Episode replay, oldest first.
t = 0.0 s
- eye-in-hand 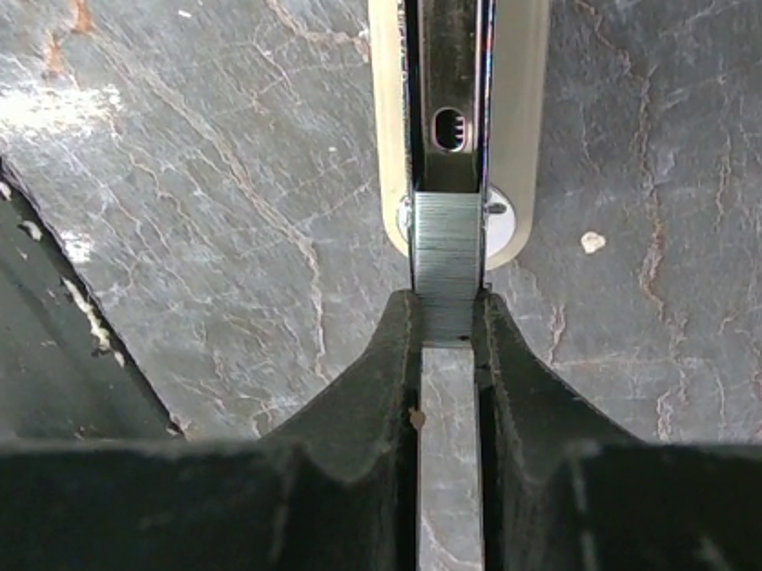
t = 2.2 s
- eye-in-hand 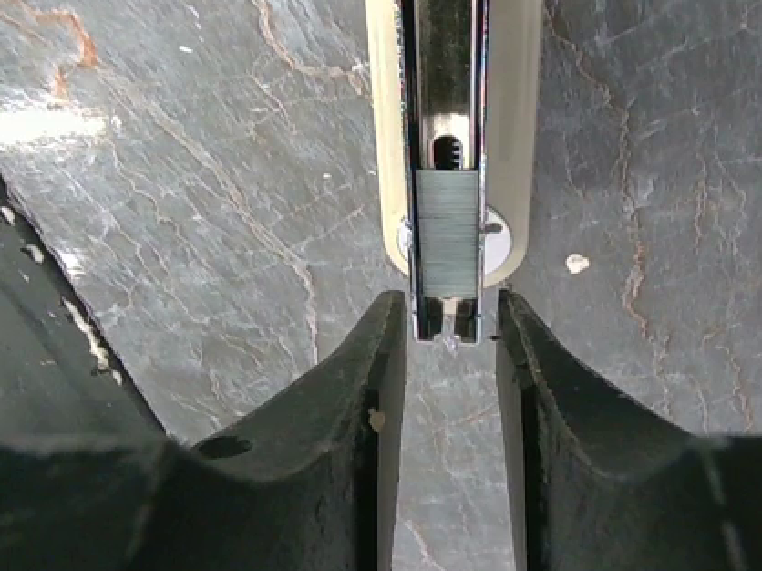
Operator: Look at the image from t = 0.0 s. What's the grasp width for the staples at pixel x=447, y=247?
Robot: 13mm
